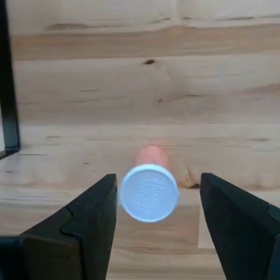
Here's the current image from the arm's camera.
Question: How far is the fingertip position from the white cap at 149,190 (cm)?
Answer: 0.7 cm

